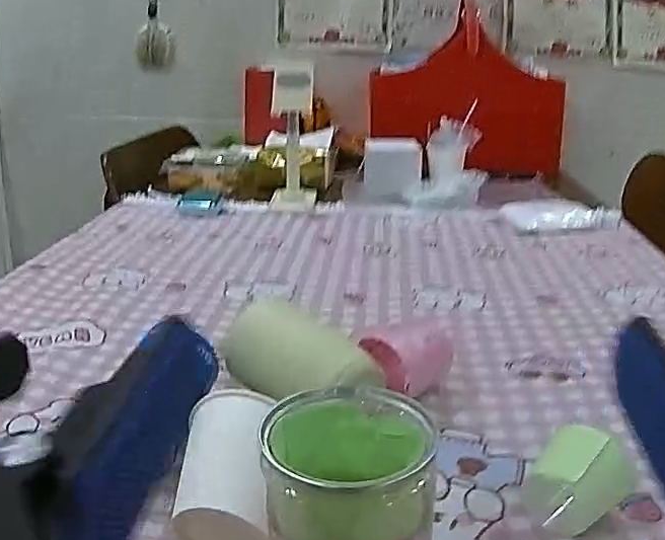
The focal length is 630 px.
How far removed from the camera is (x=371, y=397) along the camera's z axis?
257mm

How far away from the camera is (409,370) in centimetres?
47.3

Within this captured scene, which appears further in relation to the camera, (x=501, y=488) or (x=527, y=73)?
(x=527, y=73)

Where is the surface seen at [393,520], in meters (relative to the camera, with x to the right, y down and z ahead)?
(0.020, 0.094, 0.221)

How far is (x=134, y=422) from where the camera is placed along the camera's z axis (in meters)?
0.096

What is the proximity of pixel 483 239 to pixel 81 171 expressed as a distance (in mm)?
1194

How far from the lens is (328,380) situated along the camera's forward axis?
42.2 cm

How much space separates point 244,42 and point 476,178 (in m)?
0.748

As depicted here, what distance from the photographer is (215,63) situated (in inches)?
58.24

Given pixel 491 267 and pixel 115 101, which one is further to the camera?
pixel 115 101

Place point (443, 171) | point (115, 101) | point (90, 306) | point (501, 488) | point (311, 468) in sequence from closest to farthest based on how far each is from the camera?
1. point (311, 468)
2. point (501, 488)
3. point (90, 306)
4. point (443, 171)
5. point (115, 101)

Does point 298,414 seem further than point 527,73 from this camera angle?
No

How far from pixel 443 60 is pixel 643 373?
3.976 ft

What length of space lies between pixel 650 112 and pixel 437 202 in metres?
0.775

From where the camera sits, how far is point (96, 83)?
60.22 inches

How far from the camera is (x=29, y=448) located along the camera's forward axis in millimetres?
85

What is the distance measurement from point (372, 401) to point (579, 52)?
138.3 cm

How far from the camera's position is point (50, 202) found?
1.664 meters

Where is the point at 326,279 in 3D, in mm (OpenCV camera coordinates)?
(-7, 11, 744)

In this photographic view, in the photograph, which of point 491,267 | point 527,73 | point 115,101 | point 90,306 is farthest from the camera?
point 115,101

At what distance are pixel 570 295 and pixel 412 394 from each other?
301 mm

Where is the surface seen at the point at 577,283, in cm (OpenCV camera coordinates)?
(29.4, 2.2, 72.1)

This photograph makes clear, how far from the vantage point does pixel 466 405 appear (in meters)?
0.490
